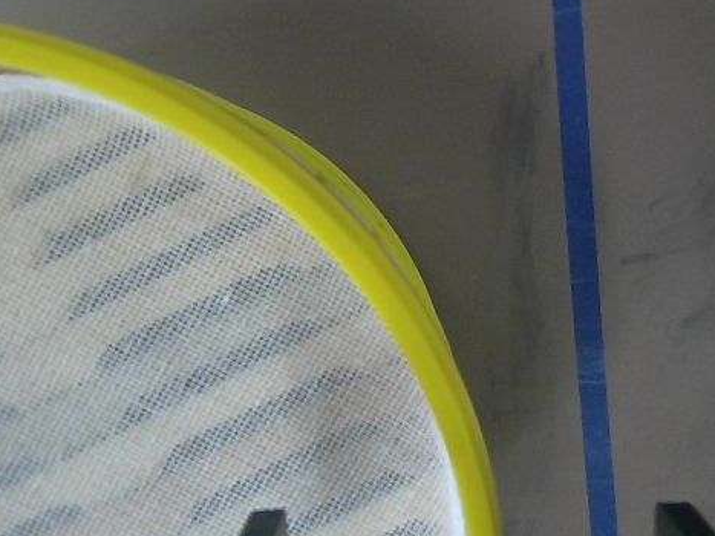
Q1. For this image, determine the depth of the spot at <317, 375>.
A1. about 0.163 metres

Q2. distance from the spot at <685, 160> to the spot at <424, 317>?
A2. about 0.156 metres

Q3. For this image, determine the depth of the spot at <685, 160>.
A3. about 0.237 metres

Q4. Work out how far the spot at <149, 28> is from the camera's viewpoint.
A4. about 0.243 metres

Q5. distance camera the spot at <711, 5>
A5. about 0.231 metres

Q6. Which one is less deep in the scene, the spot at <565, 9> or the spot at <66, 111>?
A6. the spot at <66, 111>

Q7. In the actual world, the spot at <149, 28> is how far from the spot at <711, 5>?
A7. about 0.190 metres

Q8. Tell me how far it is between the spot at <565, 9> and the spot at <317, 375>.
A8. about 0.155 metres

